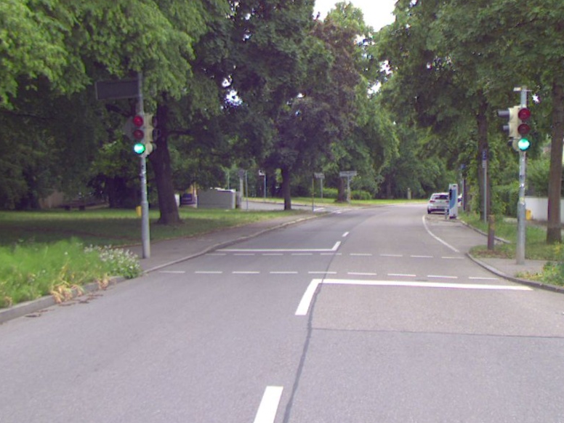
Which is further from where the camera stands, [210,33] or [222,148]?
[222,148]

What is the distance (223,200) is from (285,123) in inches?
341

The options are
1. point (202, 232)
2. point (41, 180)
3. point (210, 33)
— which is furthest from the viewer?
point (41, 180)

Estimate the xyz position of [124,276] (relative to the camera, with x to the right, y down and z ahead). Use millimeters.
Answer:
(-2578, 1012, 11758)

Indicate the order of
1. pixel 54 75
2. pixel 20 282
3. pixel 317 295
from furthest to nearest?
pixel 54 75 → pixel 317 295 → pixel 20 282

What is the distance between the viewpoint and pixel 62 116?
60.3ft

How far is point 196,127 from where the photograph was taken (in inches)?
1035

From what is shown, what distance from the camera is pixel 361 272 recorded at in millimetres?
12441

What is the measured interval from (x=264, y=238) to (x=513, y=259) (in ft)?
31.2

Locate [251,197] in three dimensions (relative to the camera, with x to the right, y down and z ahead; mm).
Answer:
(-2983, -1364, 69529)

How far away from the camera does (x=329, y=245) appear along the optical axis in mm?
18908

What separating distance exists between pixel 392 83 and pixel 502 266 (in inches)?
806

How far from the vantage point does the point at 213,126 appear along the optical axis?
26.9 metres

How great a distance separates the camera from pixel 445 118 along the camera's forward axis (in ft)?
113

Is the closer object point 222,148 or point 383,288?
point 383,288

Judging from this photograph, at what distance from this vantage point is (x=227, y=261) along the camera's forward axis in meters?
14.9

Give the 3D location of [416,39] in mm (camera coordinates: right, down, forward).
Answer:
(5682, -7014, 30463)

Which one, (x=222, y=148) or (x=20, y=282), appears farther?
(x=222, y=148)

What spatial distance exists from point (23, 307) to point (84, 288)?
1.78 metres

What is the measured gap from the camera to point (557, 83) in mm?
18020

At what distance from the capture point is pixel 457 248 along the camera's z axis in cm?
1837

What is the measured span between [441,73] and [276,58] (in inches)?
593

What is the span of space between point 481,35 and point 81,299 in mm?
10743
